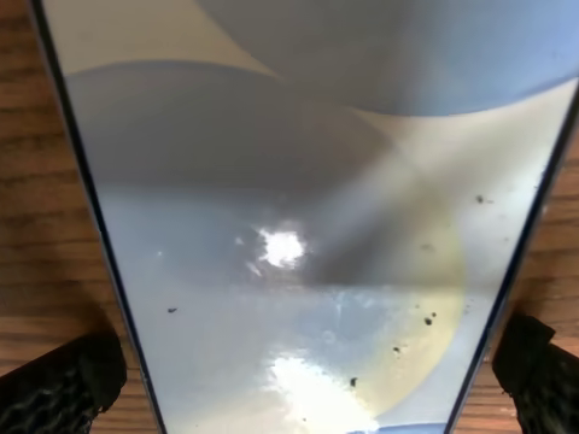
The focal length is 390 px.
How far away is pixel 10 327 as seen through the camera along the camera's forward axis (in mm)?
93

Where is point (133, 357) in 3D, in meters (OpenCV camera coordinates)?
(-0.039, 0.035, 0.097)

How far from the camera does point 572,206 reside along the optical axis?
73 mm

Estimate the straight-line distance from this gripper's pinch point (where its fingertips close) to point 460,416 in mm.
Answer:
55

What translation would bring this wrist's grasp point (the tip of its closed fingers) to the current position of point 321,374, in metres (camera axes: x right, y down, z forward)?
(0.008, 0.006, 0.003)

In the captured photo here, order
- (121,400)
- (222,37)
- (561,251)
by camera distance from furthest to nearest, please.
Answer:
(121,400) > (561,251) > (222,37)

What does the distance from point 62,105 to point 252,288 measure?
4.8 centimetres

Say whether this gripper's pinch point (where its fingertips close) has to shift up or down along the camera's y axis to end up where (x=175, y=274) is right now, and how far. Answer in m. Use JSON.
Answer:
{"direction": "up", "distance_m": 0.022}

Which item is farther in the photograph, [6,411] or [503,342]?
[503,342]

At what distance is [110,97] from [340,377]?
0.267ft

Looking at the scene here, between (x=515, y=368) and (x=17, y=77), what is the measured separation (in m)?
0.109

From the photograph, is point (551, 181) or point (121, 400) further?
point (121, 400)

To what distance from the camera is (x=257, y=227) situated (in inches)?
2.95

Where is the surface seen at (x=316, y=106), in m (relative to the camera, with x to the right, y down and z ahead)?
(0.004, -0.018, 0.063)

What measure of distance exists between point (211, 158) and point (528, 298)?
0.074m

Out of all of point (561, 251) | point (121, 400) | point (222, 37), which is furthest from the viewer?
point (121, 400)

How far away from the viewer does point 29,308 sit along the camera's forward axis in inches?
3.53

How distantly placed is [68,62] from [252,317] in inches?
2.35

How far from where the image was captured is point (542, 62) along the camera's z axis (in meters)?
0.059

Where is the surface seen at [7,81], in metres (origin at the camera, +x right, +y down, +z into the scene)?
(-0.045, -0.022, 0.063)

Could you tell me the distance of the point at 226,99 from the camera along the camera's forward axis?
6.2cm

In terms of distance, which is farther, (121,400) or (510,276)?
(121,400)

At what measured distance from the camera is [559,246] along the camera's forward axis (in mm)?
78

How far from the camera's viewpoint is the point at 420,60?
5.9 centimetres

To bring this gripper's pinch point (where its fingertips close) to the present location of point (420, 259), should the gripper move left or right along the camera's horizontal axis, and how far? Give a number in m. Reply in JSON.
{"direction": "right", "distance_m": 0.026}

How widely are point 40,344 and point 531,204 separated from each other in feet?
0.374

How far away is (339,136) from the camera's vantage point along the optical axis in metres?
0.065
